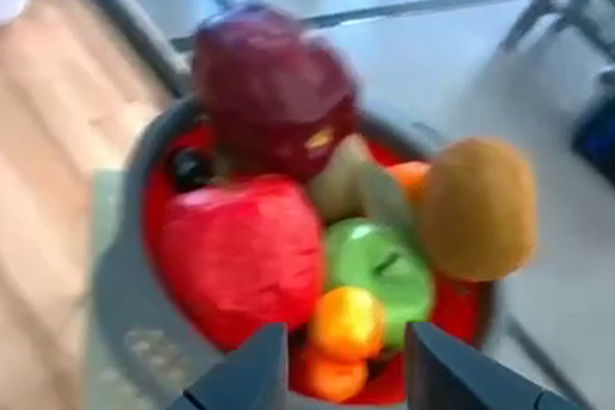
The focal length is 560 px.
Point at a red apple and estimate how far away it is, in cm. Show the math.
Position in the image: (240, 252)
Opposite edges: (164, 279), (321, 246)
Apparent span = sqrt((321 - 164)^2 + (279 - 246)^2) = 160 px
Actual span: about 6.6 cm
Distance from the camera = focal length * actual span / apparent span = 560 * 6.6 / 160 = 23.1 cm
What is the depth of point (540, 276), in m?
1.974
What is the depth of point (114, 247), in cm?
22.7
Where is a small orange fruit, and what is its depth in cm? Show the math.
Position in the image: (347, 321)
Opposite edges: (310, 323), (383, 323)
Apparent span = 383 - 310 = 73 px
Actual span: about 3.2 cm
Distance from the camera = focal length * actual span / apparent span = 560 * 3.2 / 73 = 24.5 cm
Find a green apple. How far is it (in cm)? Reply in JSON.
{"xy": [372, 262], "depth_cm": 28.5}
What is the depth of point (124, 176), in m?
0.248
